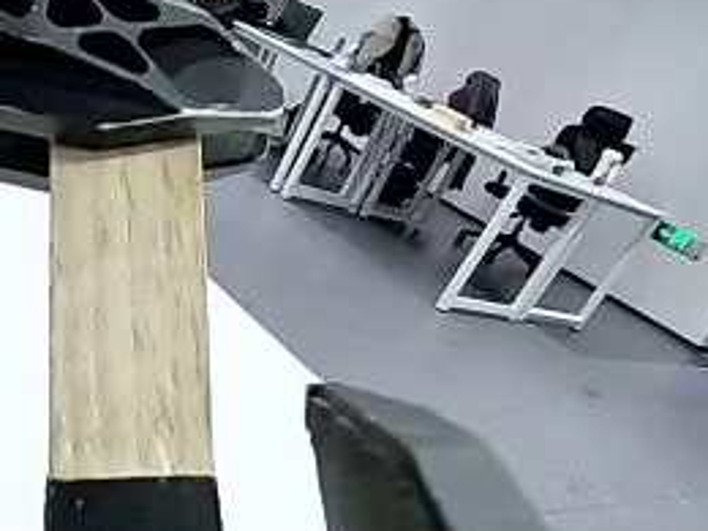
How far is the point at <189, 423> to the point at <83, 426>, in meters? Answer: 0.015 m
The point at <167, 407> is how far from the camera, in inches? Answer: 4.4 in
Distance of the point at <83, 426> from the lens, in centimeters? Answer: 10.8 cm
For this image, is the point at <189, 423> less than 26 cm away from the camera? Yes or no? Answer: yes
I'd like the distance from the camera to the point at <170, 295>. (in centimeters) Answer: 11.8 cm
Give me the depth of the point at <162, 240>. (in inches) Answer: 4.8 in
